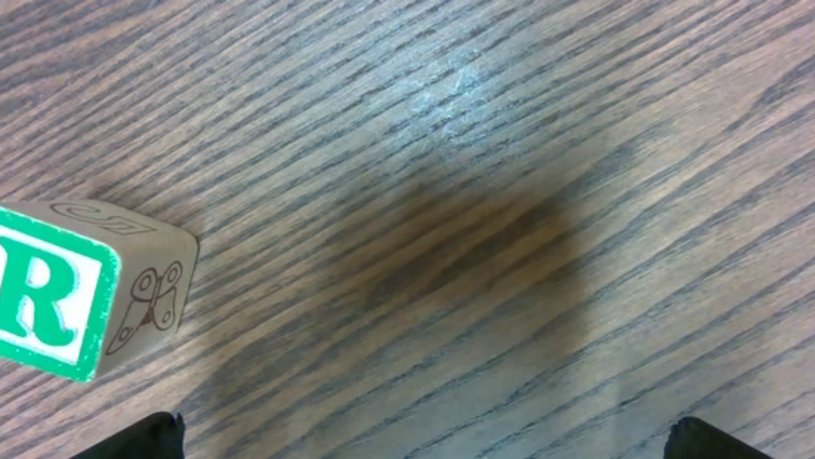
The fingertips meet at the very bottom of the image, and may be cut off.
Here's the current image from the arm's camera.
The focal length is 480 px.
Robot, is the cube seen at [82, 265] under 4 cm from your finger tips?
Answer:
nope
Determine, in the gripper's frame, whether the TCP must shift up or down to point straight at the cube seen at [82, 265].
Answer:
up
